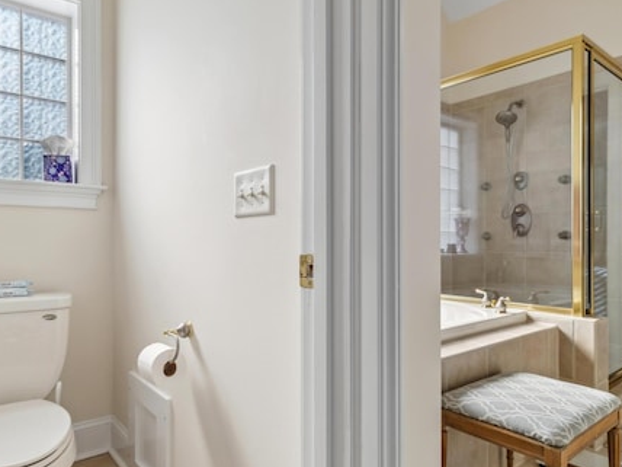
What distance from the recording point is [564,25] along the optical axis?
10.2 ft

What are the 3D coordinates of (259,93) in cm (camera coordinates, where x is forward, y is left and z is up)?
(103, 14, 35)

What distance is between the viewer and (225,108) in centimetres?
115

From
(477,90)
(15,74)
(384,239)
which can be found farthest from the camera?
(477,90)

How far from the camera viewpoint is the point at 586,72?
2.51 meters

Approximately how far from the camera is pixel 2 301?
55.8 inches

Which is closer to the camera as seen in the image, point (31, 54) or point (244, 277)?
point (244, 277)

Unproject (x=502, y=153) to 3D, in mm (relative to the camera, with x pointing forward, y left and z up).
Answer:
(3145, -1346, 570)

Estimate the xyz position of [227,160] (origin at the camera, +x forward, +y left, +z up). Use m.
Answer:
(1.15, 0.25, 0.21)

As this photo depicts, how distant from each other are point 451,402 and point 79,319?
1645 millimetres

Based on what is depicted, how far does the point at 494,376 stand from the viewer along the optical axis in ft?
5.95

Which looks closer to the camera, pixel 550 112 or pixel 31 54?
pixel 31 54

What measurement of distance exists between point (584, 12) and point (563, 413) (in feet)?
9.27

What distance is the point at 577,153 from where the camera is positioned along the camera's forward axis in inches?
98.5

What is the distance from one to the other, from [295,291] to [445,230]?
8.24 ft

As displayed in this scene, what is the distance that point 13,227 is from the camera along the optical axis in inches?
64.4

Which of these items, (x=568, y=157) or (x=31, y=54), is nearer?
(x=31, y=54)

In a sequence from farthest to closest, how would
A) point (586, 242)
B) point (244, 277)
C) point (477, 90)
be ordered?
point (477, 90), point (586, 242), point (244, 277)

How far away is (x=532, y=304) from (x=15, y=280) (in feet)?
9.17

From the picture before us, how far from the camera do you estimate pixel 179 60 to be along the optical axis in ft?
4.59

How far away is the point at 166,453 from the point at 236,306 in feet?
2.27

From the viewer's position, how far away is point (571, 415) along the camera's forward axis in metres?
1.41

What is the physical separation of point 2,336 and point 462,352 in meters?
1.81
